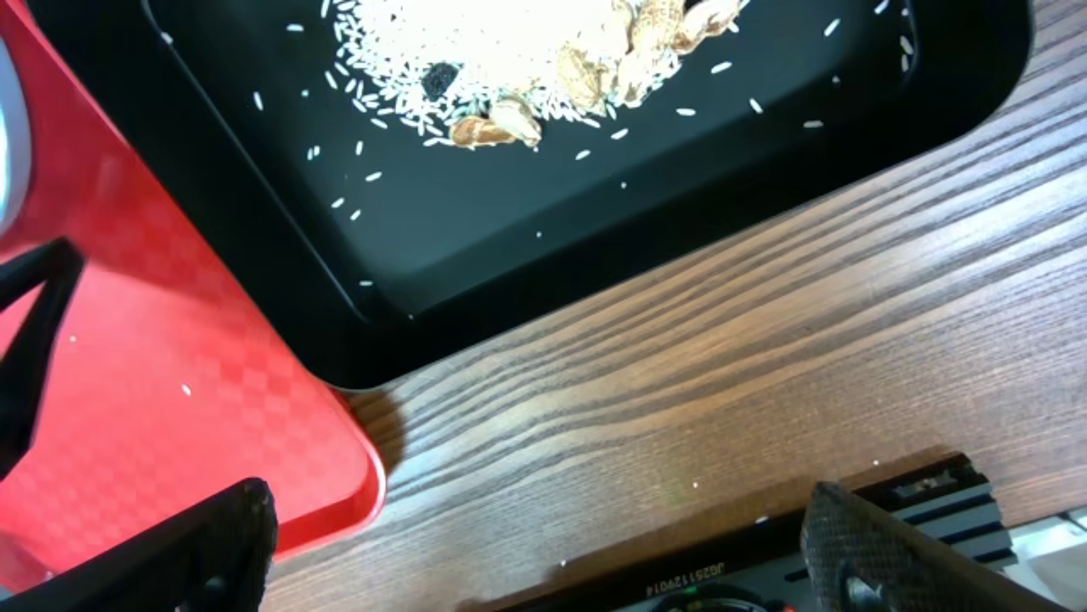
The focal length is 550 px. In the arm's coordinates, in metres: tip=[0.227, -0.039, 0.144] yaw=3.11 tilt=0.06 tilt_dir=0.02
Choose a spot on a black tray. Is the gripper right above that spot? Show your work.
Black tray: at (500, 230)
Where the gripper would land: (562, 237)
Gap right in the picture: about -0.026 m
Gap up in the picture: about 0.002 m
Picture right, in the arm's axes = (cos(yaw), sin(yaw)) = (cos(3.11), sin(3.11)) = (-1.000, 0.032)
Picture up, in the arm's axes = (-sin(yaw), cos(yaw)) = (-0.032, -1.000)
Move = gap right * picture right + gap up * picture up = -0.026 * (-1.000, 0.032) + 0.002 * (-0.032, -1.000) = (0.026, -0.003) m
New position = tip + move = (0.227, -0.039) + (0.026, -0.003) = (0.253, -0.042) m
Length of the move = sqrt(0.026^2 + (-0.003)^2) = 0.026 m
Lined up (within 0.02 m)? 0.026 >= 0.02, so no
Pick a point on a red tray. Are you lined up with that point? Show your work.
Red tray: at (187, 408)
Where the gripper would land: (562, 237)
Gap right in the picture: about -0.198 m
Gap up in the picture: about -0.102 m
Picture right, in the arm's axes = (cos(yaw), sin(yaw)) = (cos(3.11), sin(3.11)) = (-1.000, 0.032)
Picture up, in the arm's axes = (-sin(yaw), cos(yaw)) = (-0.032, -1.000)
Move = gap right * picture right + gap up * picture up = -0.198 * (-1.000, 0.032) + (-0.102) * (-0.032, -1.000) = (0.201, 0.096) m
New position = tip + move = (0.227, -0.039) + (0.201, 0.096) = (0.428, 0.057) m
Length of the move = sqrt(0.201^2 + 0.096^2) = 0.223 m
Lined up (within 0.02 m)? 0.223 >= 0.02, so no
